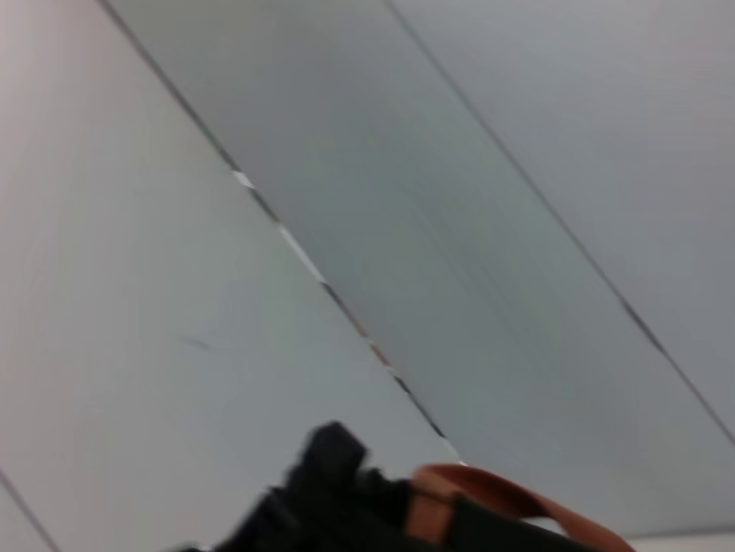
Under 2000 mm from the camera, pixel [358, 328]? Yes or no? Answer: yes
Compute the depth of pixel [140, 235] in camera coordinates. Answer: 937 mm or so.
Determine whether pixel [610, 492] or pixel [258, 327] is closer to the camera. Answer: That would be pixel [610, 492].
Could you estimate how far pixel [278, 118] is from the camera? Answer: 868 mm.
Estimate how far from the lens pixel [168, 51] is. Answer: Roughly 962 mm.
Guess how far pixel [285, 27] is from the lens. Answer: About 775 mm.
